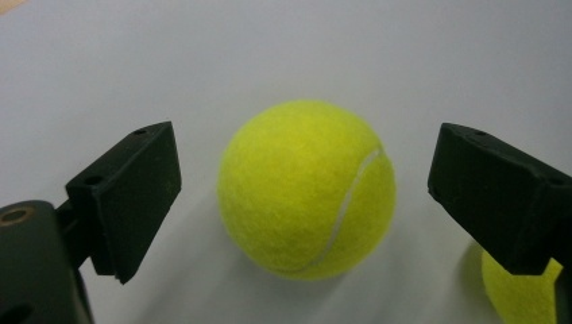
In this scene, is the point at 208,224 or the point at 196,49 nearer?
the point at 208,224

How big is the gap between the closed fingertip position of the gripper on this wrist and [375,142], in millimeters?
28

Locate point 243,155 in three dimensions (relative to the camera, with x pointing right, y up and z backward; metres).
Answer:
(-0.013, 0.002, -0.090)

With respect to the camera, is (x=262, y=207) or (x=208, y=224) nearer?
(x=262, y=207)

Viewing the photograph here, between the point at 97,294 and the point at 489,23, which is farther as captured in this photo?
the point at 489,23

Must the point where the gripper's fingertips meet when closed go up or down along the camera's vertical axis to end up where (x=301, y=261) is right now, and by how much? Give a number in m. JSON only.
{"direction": "down", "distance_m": 0.034}

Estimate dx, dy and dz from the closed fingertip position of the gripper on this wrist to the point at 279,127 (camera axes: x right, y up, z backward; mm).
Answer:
(-7, 6, 19)

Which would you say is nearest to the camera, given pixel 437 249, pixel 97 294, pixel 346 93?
pixel 97 294

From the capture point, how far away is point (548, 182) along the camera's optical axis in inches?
2.41

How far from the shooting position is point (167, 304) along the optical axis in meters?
0.124

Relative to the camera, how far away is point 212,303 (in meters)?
0.126

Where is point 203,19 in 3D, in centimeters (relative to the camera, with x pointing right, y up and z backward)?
(-4.8, 8.3, -17.0)

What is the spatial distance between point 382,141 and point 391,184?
0.222 ft

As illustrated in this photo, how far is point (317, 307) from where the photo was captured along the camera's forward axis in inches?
5.15

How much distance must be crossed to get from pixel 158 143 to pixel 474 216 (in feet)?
0.298

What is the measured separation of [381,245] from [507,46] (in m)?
0.163

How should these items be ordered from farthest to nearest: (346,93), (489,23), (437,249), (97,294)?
(489,23)
(346,93)
(437,249)
(97,294)

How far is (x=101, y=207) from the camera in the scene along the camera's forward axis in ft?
0.204

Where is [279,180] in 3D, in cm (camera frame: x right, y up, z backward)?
(-0.2, -0.5, -8.2)

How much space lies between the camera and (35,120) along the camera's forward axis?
0.141m

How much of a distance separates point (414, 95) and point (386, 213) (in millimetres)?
104

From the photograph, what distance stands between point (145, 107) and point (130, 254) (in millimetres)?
99

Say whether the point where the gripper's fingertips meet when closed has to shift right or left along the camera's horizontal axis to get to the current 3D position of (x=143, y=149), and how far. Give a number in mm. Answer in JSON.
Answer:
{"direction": "left", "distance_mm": 42}

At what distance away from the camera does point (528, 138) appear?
0.173 m

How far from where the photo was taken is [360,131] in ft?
0.304

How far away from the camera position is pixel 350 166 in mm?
85
